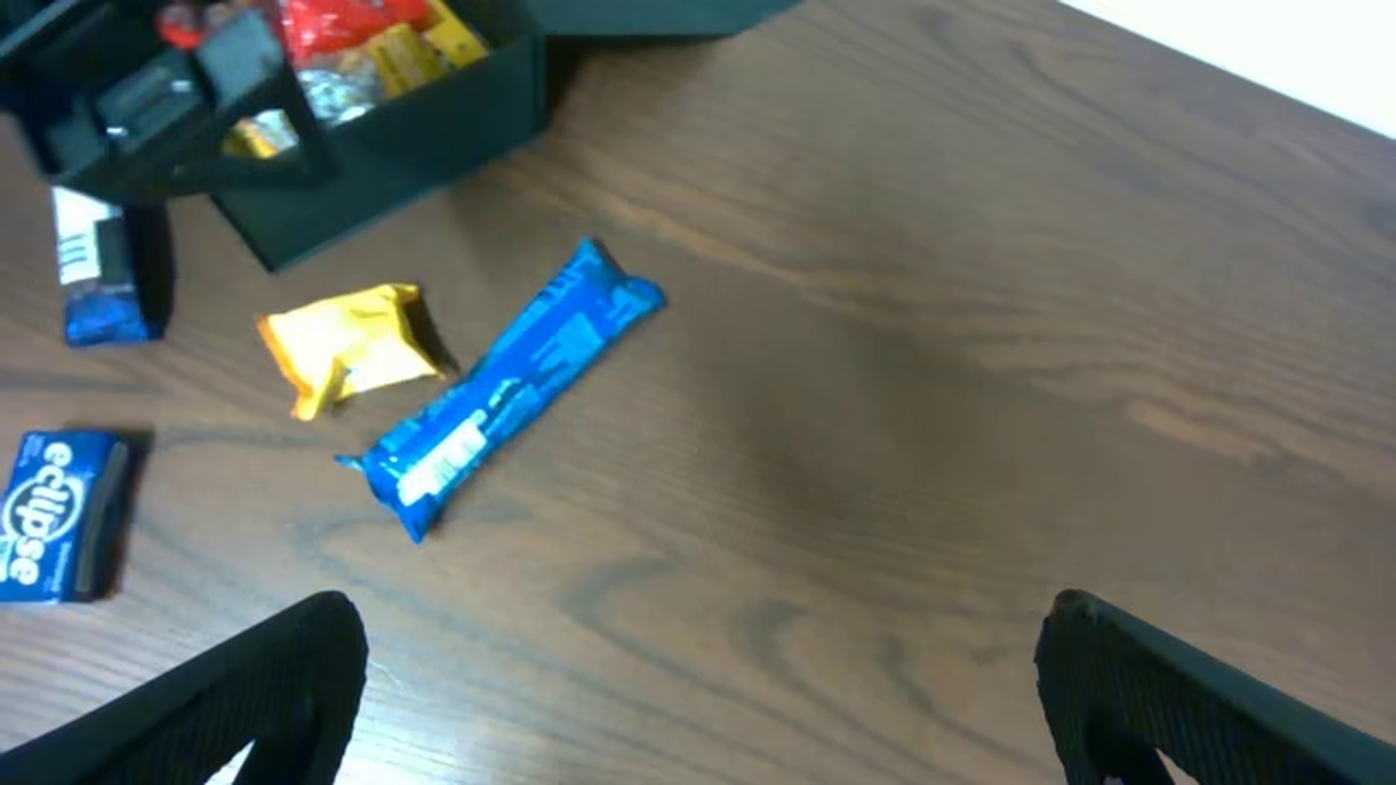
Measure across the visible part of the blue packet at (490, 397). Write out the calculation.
Physical size ≈ 17.2 cm
Opposite edges: (379, 500), (625, 274)
Size in the image = √((625 − 379)² + (500 − 274)²) = 334 px
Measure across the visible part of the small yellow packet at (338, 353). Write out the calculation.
Physical size ≈ 6.7 cm
Opposite edges: (279, 370), (409, 333)
Size in the image = √((409 − 279)² + (370 − 333)²) = 135 px
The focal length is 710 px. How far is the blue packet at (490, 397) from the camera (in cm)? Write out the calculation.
Distance from the camera = focal length × physical size / size in the image = 710 × 17.2 / 334 = 36.6 cm
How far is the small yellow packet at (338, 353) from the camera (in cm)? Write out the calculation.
Distance from the camera = focal length × physical size / size in the image = 710 × 6.7 / 135 = 35.2 cm
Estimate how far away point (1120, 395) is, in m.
0.46
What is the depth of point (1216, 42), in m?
0.57
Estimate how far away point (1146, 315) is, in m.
0.49
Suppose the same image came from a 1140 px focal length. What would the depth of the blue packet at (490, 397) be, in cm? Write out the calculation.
Distance from the camera = focal length × physical size / size in the image = 1140 × 17.2 / 334 = 58.7 cm
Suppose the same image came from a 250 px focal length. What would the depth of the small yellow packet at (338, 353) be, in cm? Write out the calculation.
Distance from the camera = focal length × physical size / size in the image = 250 × 6.7 / 135 = 12.4 cm
